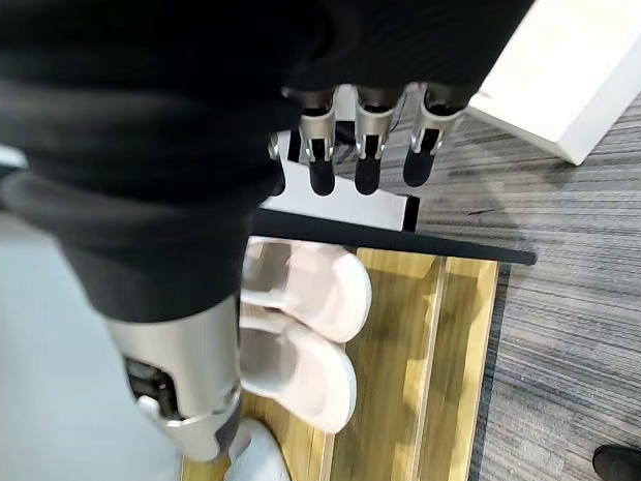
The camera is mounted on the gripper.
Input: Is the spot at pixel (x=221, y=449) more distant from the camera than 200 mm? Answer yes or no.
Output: No.
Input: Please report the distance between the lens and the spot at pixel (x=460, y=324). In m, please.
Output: Roughly 0.614 m.
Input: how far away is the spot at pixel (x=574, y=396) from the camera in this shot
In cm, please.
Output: Roughly 55.5 cm.
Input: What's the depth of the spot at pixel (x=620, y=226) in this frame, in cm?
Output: Roughly 53.8 cm.
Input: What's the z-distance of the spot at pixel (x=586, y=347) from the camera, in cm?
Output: Roughly 55.2 cm.
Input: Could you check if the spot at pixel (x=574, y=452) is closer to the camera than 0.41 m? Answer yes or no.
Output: No.
